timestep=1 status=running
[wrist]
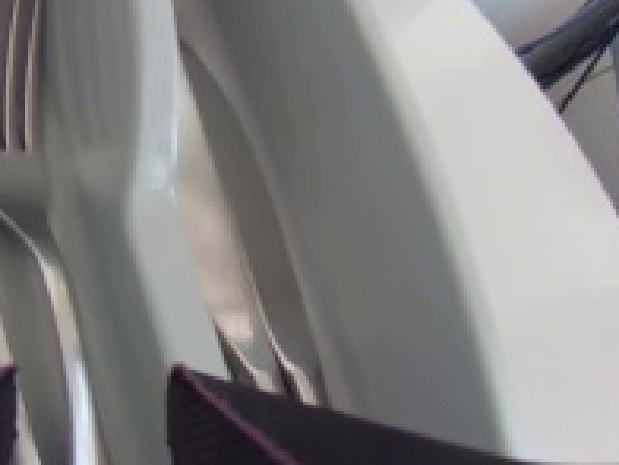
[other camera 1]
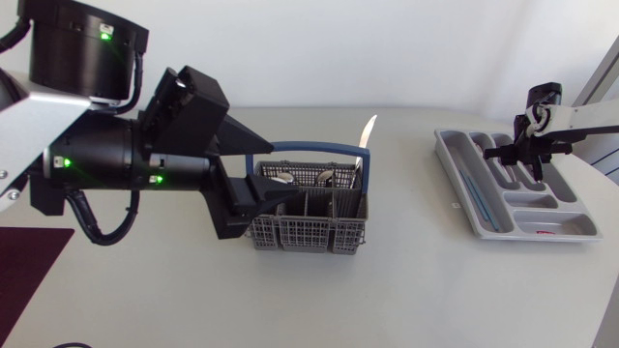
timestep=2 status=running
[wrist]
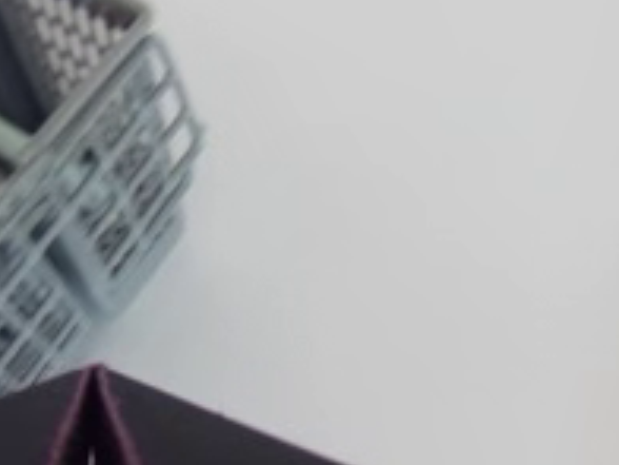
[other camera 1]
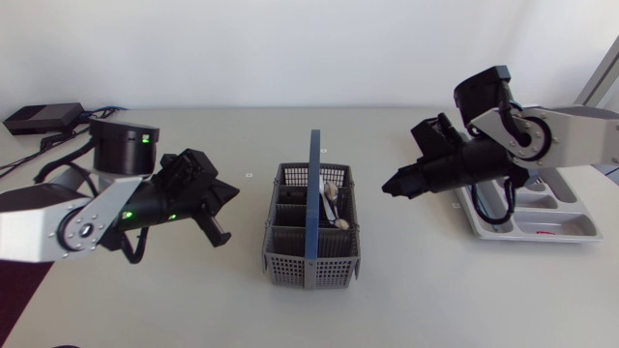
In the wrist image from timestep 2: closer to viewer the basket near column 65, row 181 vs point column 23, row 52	the basket near column 65, row 181
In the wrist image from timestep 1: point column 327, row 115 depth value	19.6 centimeters
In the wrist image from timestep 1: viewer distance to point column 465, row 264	17.7 centimeters
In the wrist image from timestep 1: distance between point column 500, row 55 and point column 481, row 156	8.2 centimeters
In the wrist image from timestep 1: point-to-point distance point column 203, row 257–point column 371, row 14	8.1 centimeters
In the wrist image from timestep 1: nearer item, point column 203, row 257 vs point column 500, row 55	point column 203, row 257
